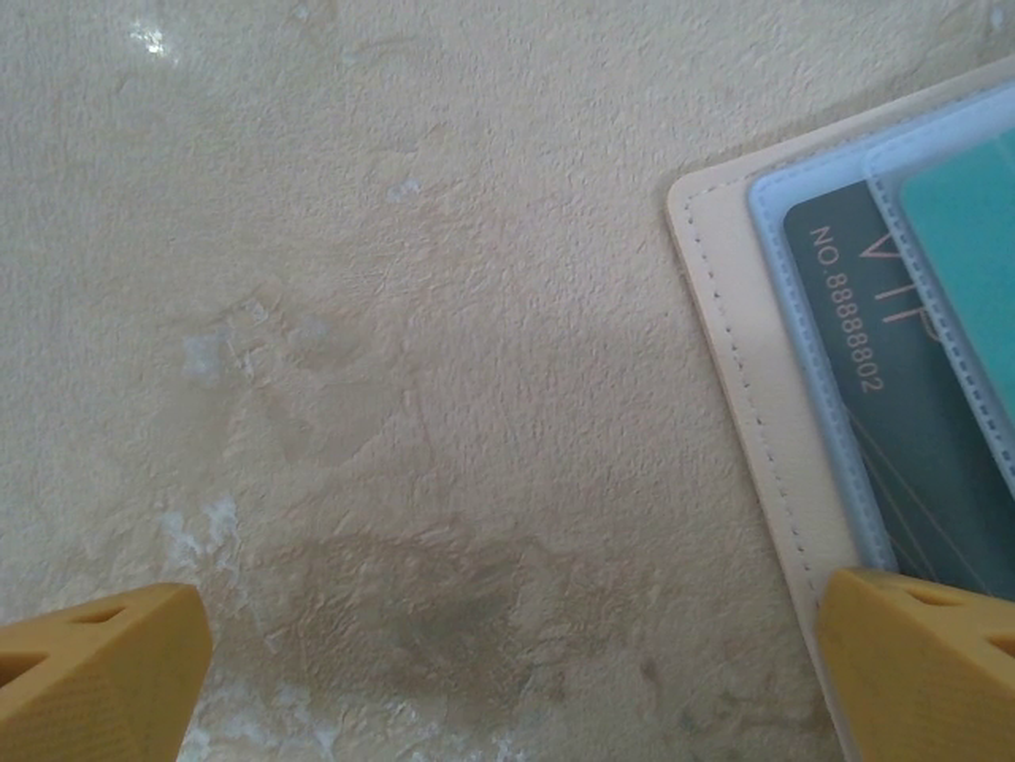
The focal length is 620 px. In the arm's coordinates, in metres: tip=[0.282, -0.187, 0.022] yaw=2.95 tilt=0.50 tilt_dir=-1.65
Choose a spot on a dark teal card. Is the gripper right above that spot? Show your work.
Dark teal card: pixel (904, 415)
Going straight down, the gripper lands at: (508, 588)
Gap right in the picture ≈ 0.060 m
Gap up in the picture ≈ 0.029 m
Picture right, in the arm's axes = (cos(yaw), sin(yaw)) = (cos(2.95), sin(2.95)) = (-0.982, 0.190)
Picture up, in the arm's axes = (-sin(yaw), cos(yaw)) = (-0.190, -0.982)
Move = gap right * picture right + gap up * picture up = 0.060 * (-0.982, 0.190) + 0.029 * (-0.190, -0.982) = (-0.064, -0.017) m
Goal = tip + move = (0.282, -0.187) + (-0.064, -0.017) = (0.218, -0.204) m
Distance to move = sqrt((-0.064)^2 + (-0.017)^2) = 0.066 m
Lined up (within 0.02 m)? 0.066 >= 0.02, so no
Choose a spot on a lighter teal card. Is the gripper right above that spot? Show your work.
Lighter teal card: pixel (968, 238)
Going straight down, the gripper lands at: (508, 588)
Gap right in the picture ≈ 0.067 m
Gap up in the picture ≈ 0.055 m
Picture right, in the arm's axes = (cos(yaw), sin(yaw)) = (cos(2.95), sin(2.95)) = (-0.982, 0.190)
Picture up, in the arm's axes = (-sin(yaw), cos(yaw)) = (-0.190, -0.982)
Move = gap right * picture right + gap up * picture up = 0.067 * (-0.982, 0.190) + 0.055 * (-0.190, -0.982) = (-0.076, -0.041) m
Goal = tip + move = (0.282, -0.187) + (-0.076, -0.041) = (0.206, -0.228) m
Distance to move = sqrt((-0.076)^2 + (-0.041)^2) = 0.086 m
Lined up (within 0.02 m)? 0.086 >= 0.02, so no
